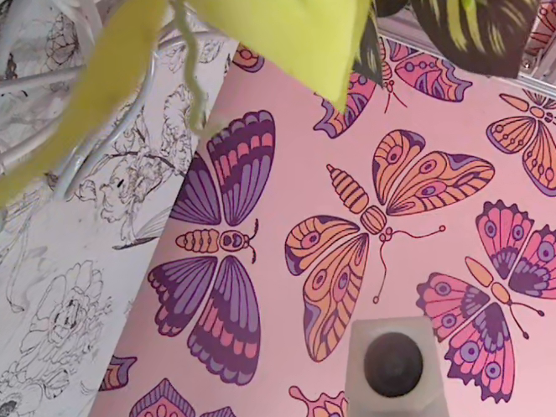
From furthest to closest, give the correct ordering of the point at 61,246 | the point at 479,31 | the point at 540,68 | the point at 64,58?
the point at 540,68 → the point at 61,246 → the point at 64,58 → the point at 479,31

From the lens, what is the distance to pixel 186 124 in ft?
2.277

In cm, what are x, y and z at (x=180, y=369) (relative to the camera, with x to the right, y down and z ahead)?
(-10.8, 18.3, 74.1)

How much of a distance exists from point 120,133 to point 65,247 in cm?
10.3

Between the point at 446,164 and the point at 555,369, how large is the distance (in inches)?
11.25

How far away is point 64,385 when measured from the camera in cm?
62.9

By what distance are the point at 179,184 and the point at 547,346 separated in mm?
495

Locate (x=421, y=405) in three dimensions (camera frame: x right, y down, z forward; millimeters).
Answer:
(53, 68, 201)

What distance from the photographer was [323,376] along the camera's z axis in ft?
2.321

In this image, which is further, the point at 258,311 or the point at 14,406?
the point at 258,311

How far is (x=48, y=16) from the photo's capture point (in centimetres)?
43.0

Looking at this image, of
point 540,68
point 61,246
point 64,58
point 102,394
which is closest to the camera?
point 64,58

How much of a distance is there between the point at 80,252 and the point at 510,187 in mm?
501

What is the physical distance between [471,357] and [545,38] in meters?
0.392

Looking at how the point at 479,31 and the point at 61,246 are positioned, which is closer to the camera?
the point at 479,31

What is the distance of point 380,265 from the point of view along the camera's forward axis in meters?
0.719

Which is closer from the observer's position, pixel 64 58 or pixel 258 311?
pixel 64 58

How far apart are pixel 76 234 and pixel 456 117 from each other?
47.1cm

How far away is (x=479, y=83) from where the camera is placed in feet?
2.427

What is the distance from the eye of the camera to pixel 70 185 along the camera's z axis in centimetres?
51.6

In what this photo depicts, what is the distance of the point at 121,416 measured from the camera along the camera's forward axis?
2.437 ft

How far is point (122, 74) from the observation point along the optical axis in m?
0.073

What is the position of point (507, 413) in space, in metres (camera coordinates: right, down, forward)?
(0.284, 0.239, 0.658)
